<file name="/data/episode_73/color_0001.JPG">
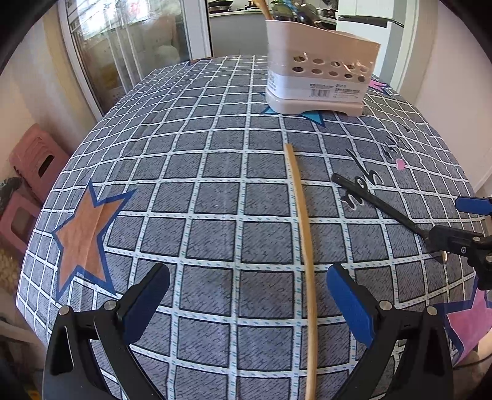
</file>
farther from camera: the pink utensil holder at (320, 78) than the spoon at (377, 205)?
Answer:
Yes
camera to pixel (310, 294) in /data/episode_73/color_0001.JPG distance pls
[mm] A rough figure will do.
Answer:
Around 114 millimetres
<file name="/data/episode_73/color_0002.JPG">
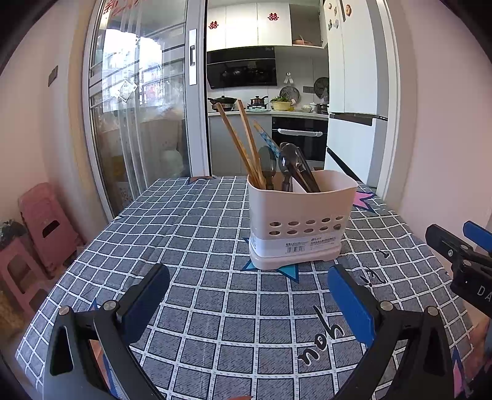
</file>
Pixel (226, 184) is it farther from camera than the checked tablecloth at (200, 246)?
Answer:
Yes
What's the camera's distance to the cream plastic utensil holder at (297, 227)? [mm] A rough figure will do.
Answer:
Around 249 millimetres
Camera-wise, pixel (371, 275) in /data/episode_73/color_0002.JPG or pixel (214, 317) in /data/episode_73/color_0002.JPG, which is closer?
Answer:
Pixel (214, 317) in /data/episode_73/color_0002.JPG
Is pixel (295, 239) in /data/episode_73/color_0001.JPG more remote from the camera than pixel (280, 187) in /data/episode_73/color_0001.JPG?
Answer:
No
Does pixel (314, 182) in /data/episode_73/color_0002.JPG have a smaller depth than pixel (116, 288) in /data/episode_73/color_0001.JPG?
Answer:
No
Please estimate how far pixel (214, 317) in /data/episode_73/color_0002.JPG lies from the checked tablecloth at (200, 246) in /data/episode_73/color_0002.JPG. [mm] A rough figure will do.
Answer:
Around 149 millimetres
